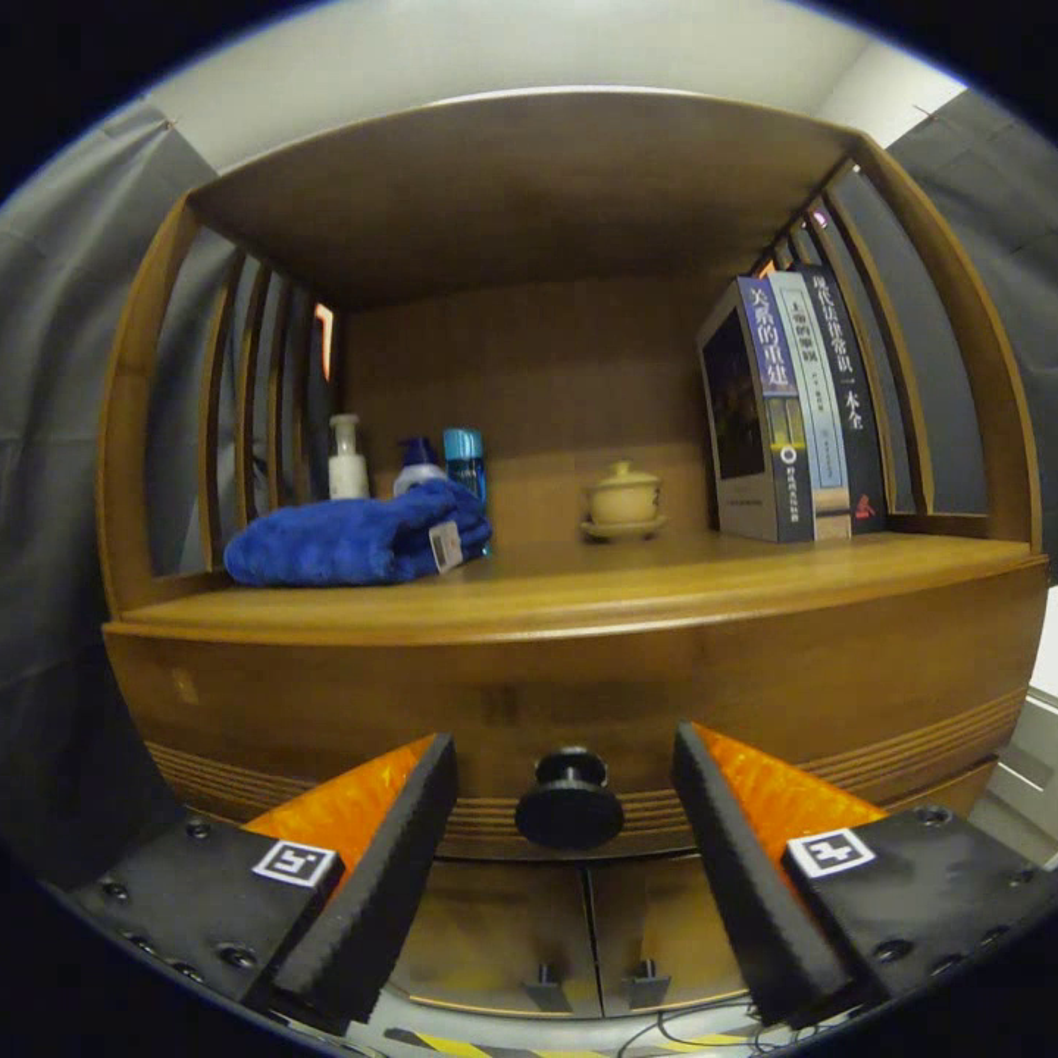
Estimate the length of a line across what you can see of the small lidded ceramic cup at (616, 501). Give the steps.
Actual size ≈ 7.4 cm
Edges: (587, 504), (661, 497)
Size in pixels = √((661 - 587)² + (504 - 497)²) = 74 px
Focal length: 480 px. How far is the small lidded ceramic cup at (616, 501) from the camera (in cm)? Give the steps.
Distance from the camera = focal length × actual size / size in pixels = 480 × 7.4 / 74 = 48.0 cm
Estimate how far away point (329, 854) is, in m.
0.064
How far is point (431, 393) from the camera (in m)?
0.568
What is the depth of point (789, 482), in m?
0.338
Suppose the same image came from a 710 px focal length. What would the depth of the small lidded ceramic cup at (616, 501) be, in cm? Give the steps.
Distance from the camera = focal length × actual size / size in pixels = 710 × 7.4 / 74 = 71.0 cm
